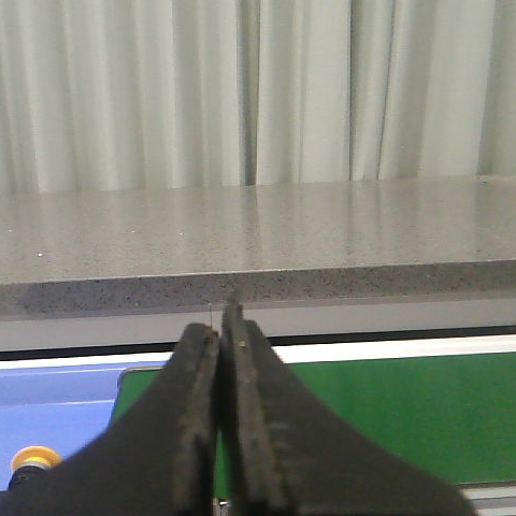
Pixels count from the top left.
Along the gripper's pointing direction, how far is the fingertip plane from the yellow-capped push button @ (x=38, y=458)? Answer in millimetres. Around 213 mm to go.
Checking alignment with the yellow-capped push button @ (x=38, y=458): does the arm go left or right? From what I can see, left.
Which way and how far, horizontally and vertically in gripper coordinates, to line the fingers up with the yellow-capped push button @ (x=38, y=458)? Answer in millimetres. Move 129 mm to the left and 216 mm down.
